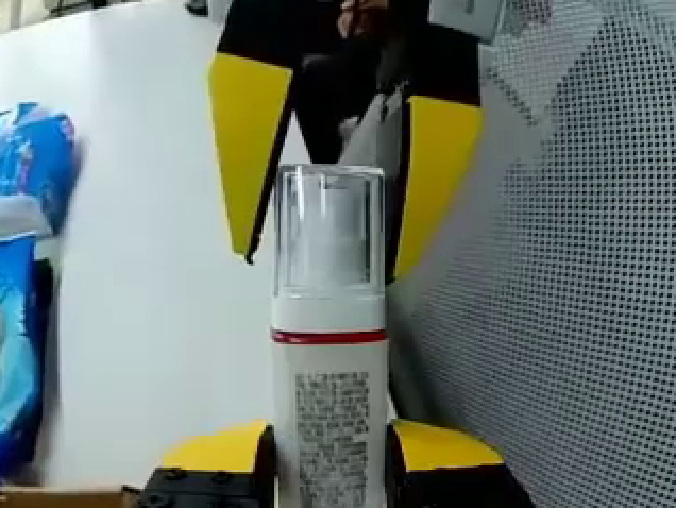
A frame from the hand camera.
**how about the table at pixel (137, 124), is it farther than 19 cm from the camera**
yes

**Verify: the spot at (434, 309) has smaller depth from the camera than the spot at (528, 470).**
no

**Quick one: depth of the spot at (483, 11) in cm? Just the number.**
11.0

**Given the spot at (47, 39) and the spot at (103, 305), return the one closer to the camera.**
spot at (103, 305)

**what is distance of the spot at (581, 309) to the camera
[cm] Just the number.**
19.9

**Now find how far the spot at (103, 305) is from the table at pixel (137, 124). [cm] Just the number.**
20.9

**Please determine how far apart the spot at (483, 11) and the spot at (47, 39) are. [cm] Just the number.**
68.5

**How far back from the lens is the spot at (558, 479) in cm? Just the number.**
19.3

